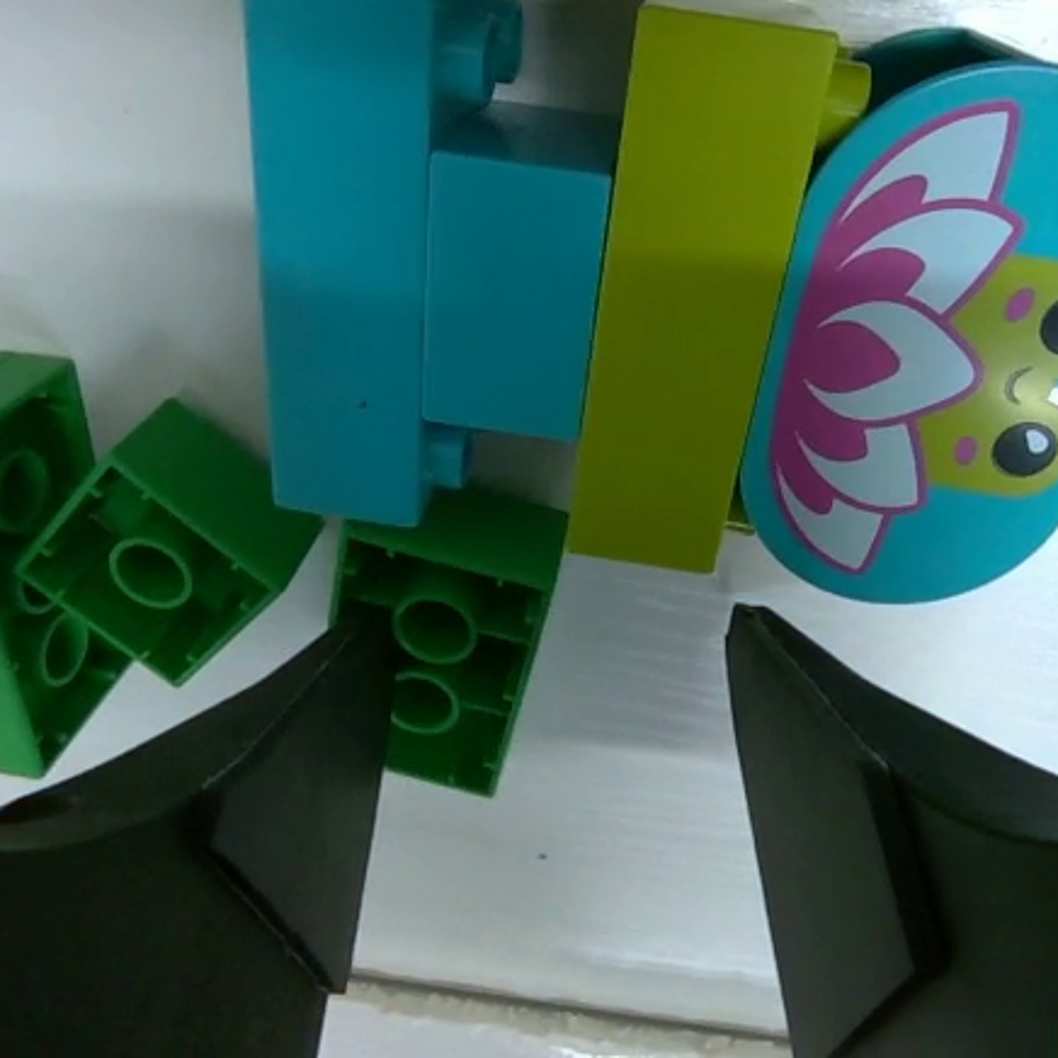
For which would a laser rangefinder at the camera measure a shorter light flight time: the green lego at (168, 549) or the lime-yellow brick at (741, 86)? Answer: The lime-yellow brick.
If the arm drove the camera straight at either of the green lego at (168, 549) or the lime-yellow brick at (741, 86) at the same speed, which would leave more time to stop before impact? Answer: The green lego.
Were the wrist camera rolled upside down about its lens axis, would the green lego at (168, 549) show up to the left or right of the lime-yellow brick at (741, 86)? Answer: Right.
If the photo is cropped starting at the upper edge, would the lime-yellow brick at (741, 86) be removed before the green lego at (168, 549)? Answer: Yes.
